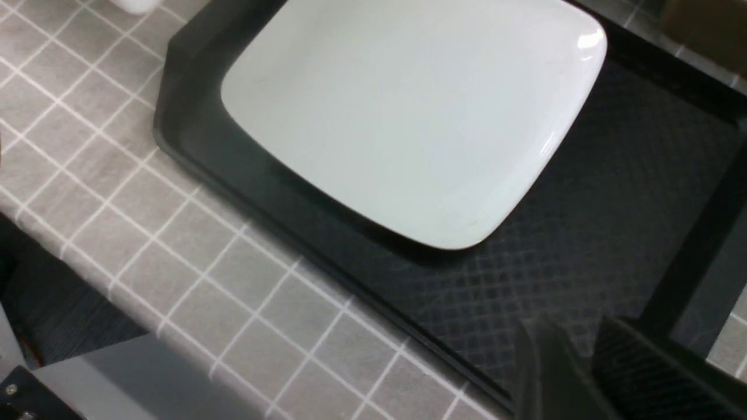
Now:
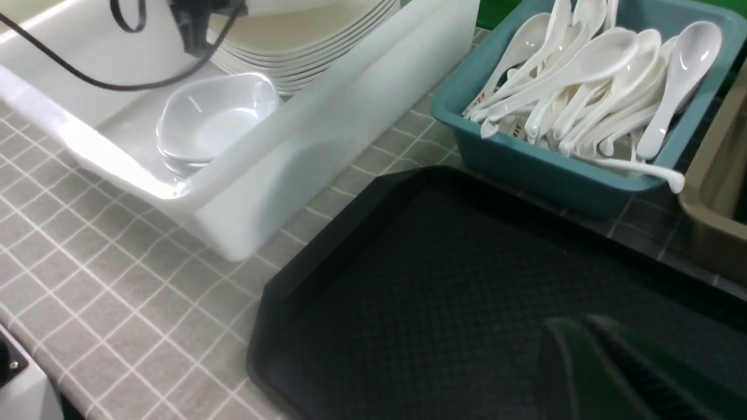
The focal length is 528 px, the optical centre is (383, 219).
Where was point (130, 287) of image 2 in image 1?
[7, 41]
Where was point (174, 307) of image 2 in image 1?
[66, 68]
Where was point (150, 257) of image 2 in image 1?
[29, 6]
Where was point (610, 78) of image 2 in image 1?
out of view
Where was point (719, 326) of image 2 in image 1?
[672, 105]
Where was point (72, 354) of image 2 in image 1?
out of view
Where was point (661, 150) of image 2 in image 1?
out of view
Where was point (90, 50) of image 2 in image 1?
out of view
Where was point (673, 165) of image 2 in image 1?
out of view
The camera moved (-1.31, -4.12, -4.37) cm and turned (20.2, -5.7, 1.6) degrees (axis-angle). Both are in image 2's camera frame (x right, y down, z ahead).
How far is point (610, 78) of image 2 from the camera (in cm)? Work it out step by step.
In image 1: out of view, so can't triangulate
Depth ≈ 53.1 cm
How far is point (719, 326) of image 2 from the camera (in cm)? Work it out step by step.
In image 1: (672, 105)
Lens distortion: small
Without the rotation = (672, 105) rotated by (-20.2, 5.7, -1.6) degrees = (738, 283)
Shift in y = 283 - 326 = -43 px
Pixels from centre = 283 - 219 = 64 px
Depth = (focal length · move down - pixels from centre · move ahead) / shift = (528 · (-4.12) - 64 · (-4.37)) / (-43) = (-2175.36 - (-279.68)) / (-43) = -1895.68 / (-43) = 44.1 cm
